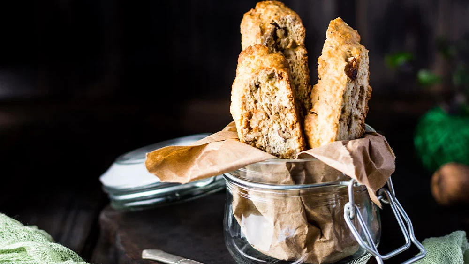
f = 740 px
Prompt: Say the depth of the blurred green leaf located at (397,59).
Response: It's 28.6 inches away.

Prompt: Say the depth of the glass jar lid located at (149,185).
Response: It's 20.8 inches away.

Prompt: Say the depth of the almond biscotti slice located at (339,88).
Response: It's 16.4 inches away.

Prompt: Say the depth of the point at (387,43).
Response: It's 35.9 inches away.

